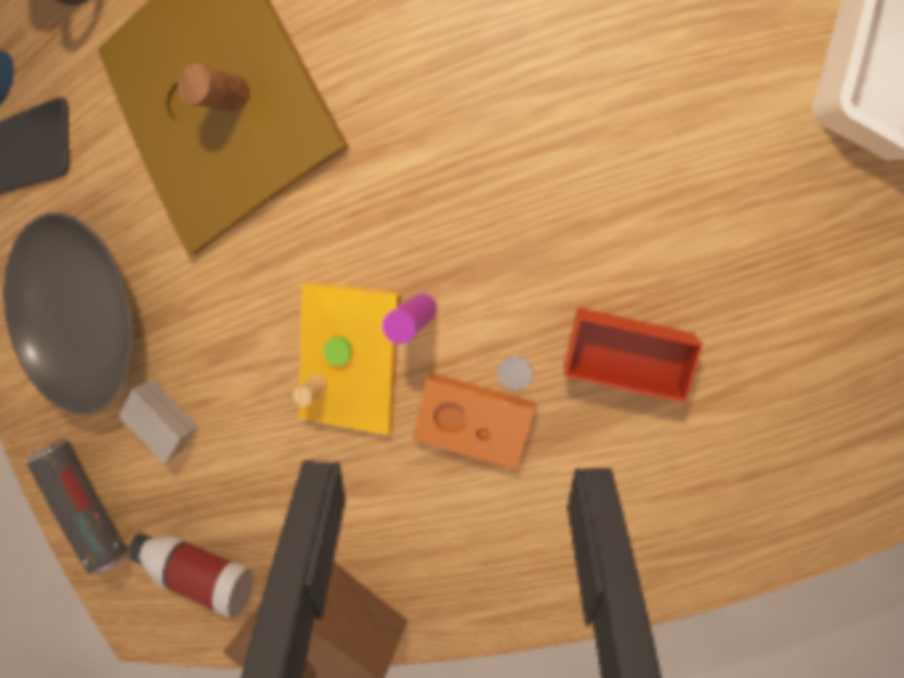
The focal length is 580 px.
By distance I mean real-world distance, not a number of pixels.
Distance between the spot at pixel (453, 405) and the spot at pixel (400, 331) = 9 centimeters
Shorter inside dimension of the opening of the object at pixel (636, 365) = 4 centimeters
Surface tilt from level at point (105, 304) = 1°
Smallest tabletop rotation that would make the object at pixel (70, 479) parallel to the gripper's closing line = 65°
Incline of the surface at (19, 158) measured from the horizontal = 0°
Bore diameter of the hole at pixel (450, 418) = 2 centimeters
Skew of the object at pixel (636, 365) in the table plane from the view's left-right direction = 10°
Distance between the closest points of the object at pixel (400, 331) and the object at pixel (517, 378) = 5 centimeters
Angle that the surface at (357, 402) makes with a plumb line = 90°
